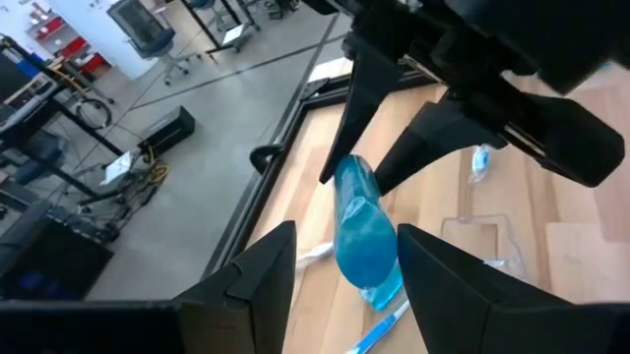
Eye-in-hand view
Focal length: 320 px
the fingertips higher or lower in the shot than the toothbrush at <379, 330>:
Higher.
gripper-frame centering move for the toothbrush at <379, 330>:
Right by 5.4 cm / down by 20.6 cm.
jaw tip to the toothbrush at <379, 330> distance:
26.7 cm.
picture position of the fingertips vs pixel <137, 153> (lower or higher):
Lower.
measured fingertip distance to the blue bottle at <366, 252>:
0.9 cm.
